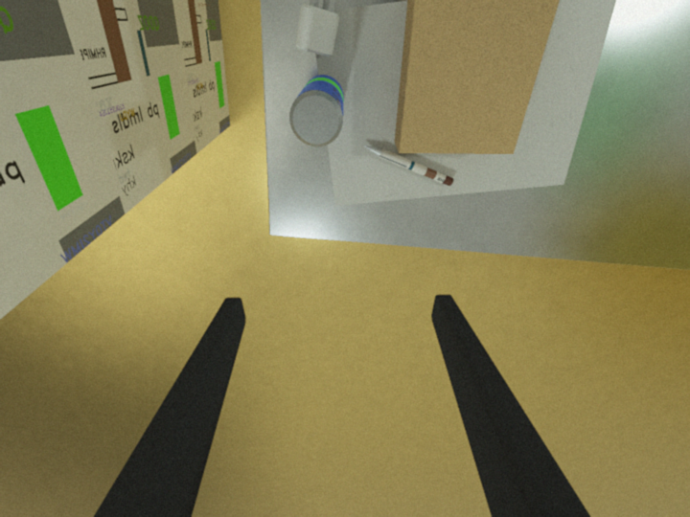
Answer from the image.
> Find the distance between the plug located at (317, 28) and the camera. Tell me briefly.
About 0.365 m.
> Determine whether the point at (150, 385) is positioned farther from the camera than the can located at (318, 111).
Yes.
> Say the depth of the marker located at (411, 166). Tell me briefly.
It's about 0.473 m away.
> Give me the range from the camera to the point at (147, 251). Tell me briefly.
Maybe 1.416 m.
